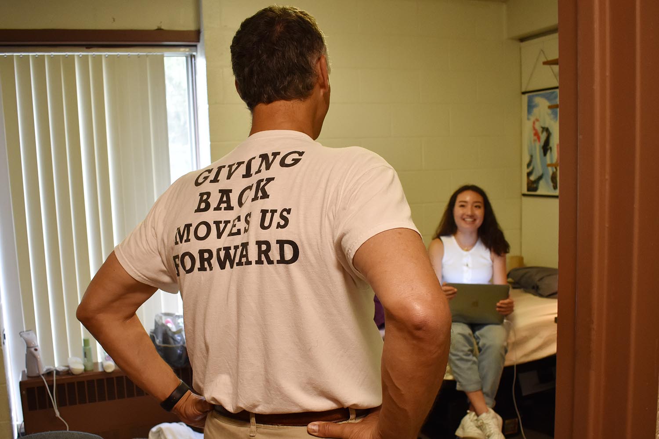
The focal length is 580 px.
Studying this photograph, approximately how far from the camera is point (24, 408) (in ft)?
10.2

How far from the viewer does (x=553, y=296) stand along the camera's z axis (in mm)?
3732

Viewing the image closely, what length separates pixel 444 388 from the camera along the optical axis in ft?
10.0

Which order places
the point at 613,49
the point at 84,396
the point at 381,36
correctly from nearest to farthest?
the point at 613,49 → the point at 84,396 → the point at 381,36

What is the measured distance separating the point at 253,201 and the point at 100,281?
436 millimetres

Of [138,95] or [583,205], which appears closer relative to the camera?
[583,205]

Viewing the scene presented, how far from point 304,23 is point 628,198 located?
0.68m

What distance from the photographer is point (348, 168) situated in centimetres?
95

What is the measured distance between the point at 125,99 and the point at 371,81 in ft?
5.05

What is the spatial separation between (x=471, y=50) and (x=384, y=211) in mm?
3577

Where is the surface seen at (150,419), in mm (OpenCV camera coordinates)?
(-1006, 1124, 3273)

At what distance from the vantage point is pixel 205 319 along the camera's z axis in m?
1.06

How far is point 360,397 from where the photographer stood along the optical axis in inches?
39.4

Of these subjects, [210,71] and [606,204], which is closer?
[606,204]

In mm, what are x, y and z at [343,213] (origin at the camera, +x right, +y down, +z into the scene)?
(22, -9, 908)

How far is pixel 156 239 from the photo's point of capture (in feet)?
3.84

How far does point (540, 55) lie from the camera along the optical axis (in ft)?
13.5

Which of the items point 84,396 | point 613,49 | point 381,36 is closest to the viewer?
point 613,49

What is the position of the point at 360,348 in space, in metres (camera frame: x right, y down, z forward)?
(0.05, 0.22, 1.01)

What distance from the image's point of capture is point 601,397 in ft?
2.24

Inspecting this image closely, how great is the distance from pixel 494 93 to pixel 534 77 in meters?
0.29

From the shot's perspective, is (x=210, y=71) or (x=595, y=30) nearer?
(x=595, y=30)

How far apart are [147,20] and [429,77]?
1.86m
